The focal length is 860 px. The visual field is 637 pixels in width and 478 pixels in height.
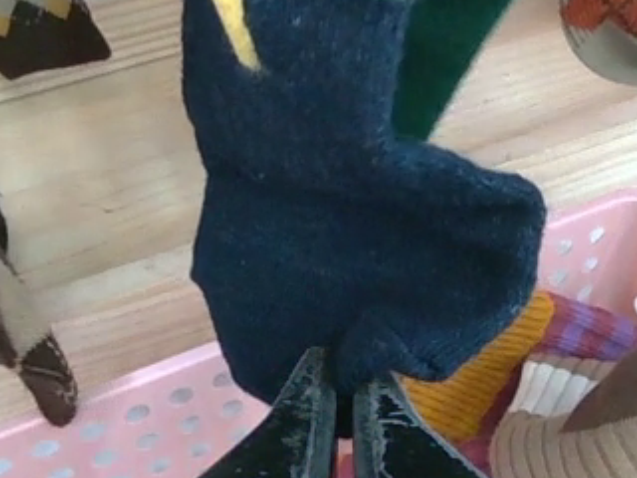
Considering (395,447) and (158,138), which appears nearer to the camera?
(395,447)

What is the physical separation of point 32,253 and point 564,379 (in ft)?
0.890

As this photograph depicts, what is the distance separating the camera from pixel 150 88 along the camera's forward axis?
0.521 m

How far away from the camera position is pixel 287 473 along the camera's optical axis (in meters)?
0.090

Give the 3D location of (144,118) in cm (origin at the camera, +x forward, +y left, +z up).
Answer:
(50.5, 10.1, 7.0)

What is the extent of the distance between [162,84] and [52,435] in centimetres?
29.9

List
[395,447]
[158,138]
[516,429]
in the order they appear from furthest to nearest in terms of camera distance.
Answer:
[158,138], [516,429], [395,447]

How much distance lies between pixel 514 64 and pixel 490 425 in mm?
274

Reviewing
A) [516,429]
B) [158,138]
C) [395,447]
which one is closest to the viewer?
[395,447]

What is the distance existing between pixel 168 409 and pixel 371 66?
19.5cm

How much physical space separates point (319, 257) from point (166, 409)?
0.539 feet

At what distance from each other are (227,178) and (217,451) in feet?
0.632

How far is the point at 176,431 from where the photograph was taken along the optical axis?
0.948 ft

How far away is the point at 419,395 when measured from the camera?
31.3cm

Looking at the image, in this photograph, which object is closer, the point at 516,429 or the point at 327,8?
the point at 327,8

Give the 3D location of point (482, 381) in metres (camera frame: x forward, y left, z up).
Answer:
(0.318, -0.062, -0.054)

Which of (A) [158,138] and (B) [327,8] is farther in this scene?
(A) [158,138]

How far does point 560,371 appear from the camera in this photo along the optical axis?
0.297 metres

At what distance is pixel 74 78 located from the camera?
1.707 ft

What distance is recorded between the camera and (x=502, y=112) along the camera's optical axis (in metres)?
0.486

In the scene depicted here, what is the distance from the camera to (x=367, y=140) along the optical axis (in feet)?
0.380

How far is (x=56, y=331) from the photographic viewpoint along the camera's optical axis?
1.099ft

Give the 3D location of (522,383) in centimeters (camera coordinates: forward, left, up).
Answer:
(29.9, -7.2, -5.1)
